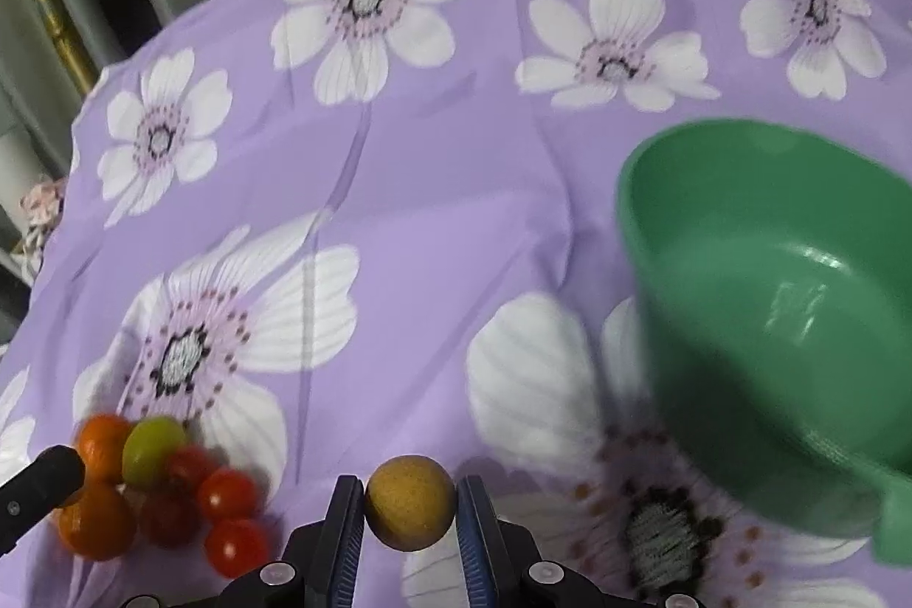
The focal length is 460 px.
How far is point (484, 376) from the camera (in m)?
0.187
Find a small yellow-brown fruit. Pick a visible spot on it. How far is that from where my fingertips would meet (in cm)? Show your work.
Where the fingertips would meet: pixel (413, 496), depth ≈ 12.9 cm
Small yellow-brown fruit: pixel (410, 504), depth ≈ 11.2 cm
Forward = object depth − fingertip depth = 11.2 − 12.9 = -1.7 cm
Right of the fingertips ≈ -0.1 cm
Down from the fingertips ≈ -0.3 cm
Total distance = √(forward² + right² + down²) = √((-1.7)² + (-0.1)² + (-0.3)²) = 1.7 cm
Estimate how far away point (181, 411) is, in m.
0.249
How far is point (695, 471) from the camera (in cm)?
15.0
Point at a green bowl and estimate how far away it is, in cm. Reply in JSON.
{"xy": [781, 308], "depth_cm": 17.5}
